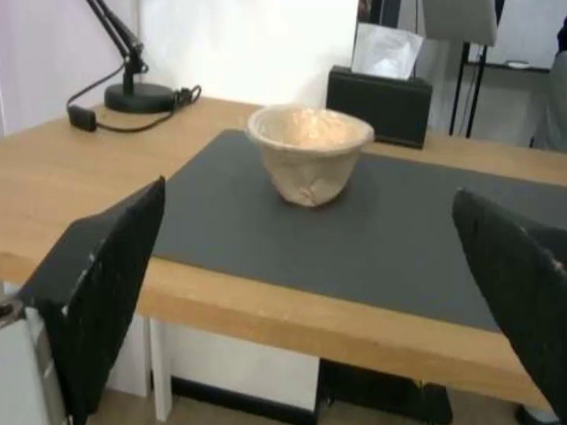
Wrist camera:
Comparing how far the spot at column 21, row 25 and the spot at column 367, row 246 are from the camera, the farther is the spot at column 21, row 25.
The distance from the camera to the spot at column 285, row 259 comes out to 37.1 cm.
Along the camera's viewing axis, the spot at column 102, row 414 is 122.7 cm out.
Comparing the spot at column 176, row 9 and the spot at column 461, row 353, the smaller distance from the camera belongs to the spot at column 461, row 353.
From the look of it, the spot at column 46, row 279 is 8.6 cm from the camera.
